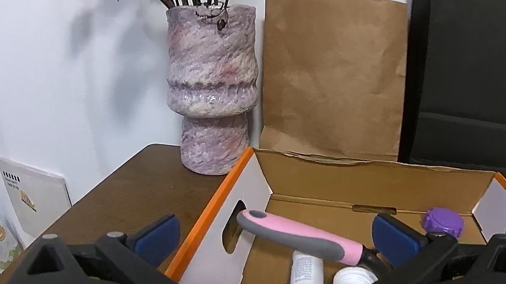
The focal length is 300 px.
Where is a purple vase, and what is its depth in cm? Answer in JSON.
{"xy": [212, 64], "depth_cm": 35.9}
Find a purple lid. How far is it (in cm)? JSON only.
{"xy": [439, 219], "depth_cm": 31.2}
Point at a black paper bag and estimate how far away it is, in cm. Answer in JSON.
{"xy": [488, 51], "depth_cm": 30.3}
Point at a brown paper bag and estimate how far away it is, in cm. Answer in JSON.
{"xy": [333, 53], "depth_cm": 38.9}
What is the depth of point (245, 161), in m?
0.328
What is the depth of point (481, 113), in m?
0.329
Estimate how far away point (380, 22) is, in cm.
36.3
